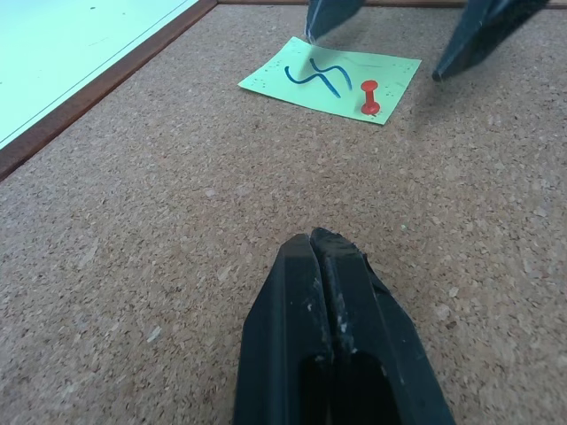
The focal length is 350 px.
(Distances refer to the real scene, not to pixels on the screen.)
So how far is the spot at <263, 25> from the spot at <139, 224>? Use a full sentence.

The 3D distance between the spot at <263, 25> and the spot at <139, 224> comes to 6.5 inches.

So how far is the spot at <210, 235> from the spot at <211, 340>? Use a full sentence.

The 3D distance between the spot at <210, 235> and the spot at <211, 340> comes to 1.4 inches.

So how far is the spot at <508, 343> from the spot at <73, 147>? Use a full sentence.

The 3D distance between the spot at <508, 343> and the spot at <73, 147> comes to 7.2 inches.

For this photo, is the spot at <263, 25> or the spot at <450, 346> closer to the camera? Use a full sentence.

For the spot at <263, 25> versus the spot at <450, 346>, closer to the camera is the spot at <450, 346>.

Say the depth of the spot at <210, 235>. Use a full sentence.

From the viewpoint of this photo, the spot at <210, 235> is 4.5 inches away.

